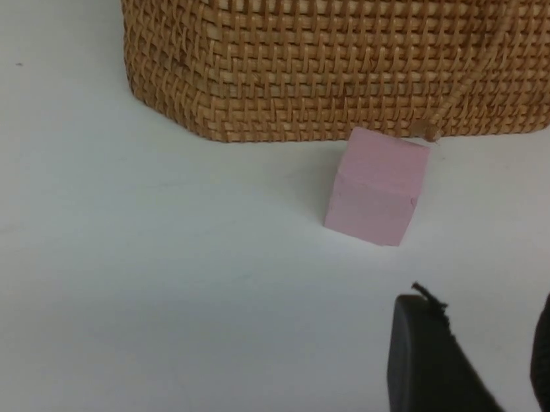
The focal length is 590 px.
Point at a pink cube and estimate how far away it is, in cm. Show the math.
Location: (376, 191)
Edge pixels: (361, 238), (392, 137)
Span in the image = sqrt((392 - 361)^2 + (238 - 137)^2) = 106 px
Physical span: about 4.6 cm
Depth = focal length * physical span / span in the image = 590 * 4.6 / 106 = 25.6 cm
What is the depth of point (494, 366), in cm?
23.0
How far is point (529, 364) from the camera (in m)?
0.232
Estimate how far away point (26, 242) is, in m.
0.249
